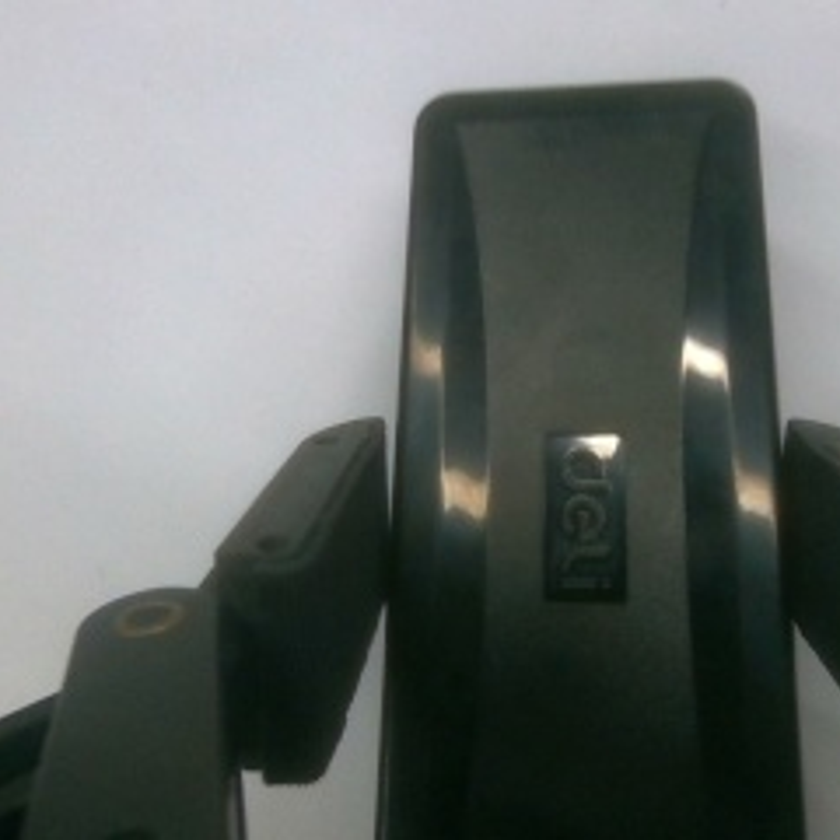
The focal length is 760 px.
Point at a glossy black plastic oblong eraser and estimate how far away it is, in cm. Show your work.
Location: (589, 666)
Endpoints: (397, 462), (775, 462)
Apparent size = 775 − 397 = 378 px
Real size ≈ 4.3 cm
Depth = focal length × real size / apparent size = 760 × 4.3 / 378 = 8.6 cm
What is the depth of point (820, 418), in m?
0.129
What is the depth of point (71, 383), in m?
0.142
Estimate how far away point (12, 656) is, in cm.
13.0
